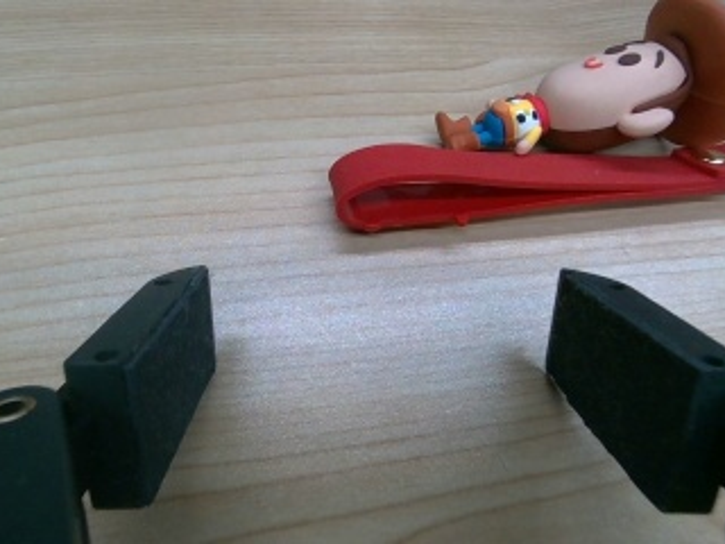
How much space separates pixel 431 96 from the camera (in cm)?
14.6

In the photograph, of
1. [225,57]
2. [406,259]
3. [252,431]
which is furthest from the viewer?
[225,57]

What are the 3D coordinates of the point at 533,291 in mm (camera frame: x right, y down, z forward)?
(39, 4, 115)

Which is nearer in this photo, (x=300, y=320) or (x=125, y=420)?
(x=125, y=420)

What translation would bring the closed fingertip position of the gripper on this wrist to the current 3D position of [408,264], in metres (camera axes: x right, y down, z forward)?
(0.007, -0.008, 0.003)

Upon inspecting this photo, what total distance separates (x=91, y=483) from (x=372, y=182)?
75mm

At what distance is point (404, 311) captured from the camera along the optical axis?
0.110 meters

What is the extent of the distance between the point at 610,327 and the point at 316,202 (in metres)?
0.073

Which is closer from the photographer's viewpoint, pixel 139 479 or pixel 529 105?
pixel 139 479

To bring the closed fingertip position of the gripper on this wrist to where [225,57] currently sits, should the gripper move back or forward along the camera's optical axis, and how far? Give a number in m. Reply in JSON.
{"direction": "forward", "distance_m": 0.035}

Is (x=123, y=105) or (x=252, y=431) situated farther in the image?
(x=123, y=105)

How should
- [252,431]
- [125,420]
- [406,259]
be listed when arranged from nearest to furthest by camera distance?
[125,420]
[252,431]
[406,259]

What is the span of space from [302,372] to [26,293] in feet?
0.213

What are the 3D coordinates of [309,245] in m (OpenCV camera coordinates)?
(-0.013, -0.006, 0.117)

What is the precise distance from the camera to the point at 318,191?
0.410 feet

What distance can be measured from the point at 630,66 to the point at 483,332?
0.240 ft

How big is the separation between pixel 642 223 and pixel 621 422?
2.78 inches

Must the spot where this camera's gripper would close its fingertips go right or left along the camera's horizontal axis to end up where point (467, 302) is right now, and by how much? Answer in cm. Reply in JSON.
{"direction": "right", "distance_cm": 2.0}

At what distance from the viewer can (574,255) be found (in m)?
0.121

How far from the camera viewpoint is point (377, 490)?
0.300 ft

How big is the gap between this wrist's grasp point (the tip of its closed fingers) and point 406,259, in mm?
12

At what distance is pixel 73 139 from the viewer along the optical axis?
0.420ft

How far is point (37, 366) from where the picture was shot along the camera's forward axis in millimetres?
97

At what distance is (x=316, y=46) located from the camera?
6.05 inches

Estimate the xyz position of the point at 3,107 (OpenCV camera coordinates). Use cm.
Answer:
(-10.2, -4.7, 13.2)

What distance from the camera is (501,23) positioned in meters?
0.165
